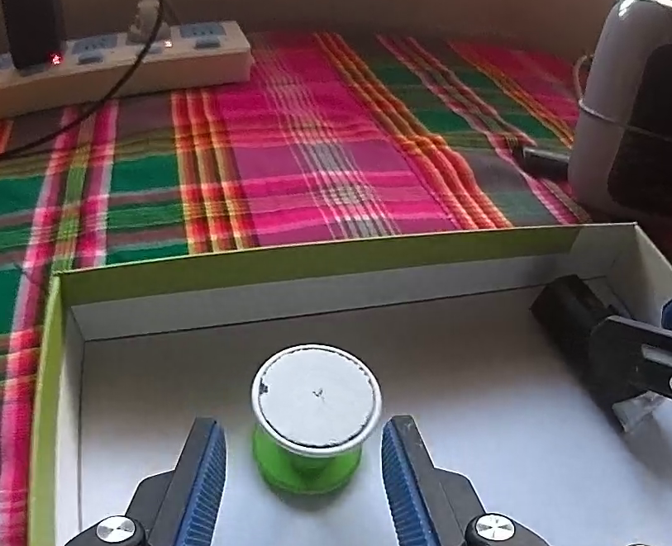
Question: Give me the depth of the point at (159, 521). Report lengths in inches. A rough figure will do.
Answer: Roughly 3 inches.

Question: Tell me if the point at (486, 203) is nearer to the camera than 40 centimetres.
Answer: yep

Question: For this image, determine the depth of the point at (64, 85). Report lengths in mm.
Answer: It's roughly 288 millimetres from the lens.

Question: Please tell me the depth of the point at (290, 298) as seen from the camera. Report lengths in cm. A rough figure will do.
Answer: It's 18 centimetres away.

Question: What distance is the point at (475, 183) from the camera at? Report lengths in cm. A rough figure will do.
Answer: Roughly 27 centimetres from the viewpoint.

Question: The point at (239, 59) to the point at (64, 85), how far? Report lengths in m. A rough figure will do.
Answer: I get 0.12 metres.

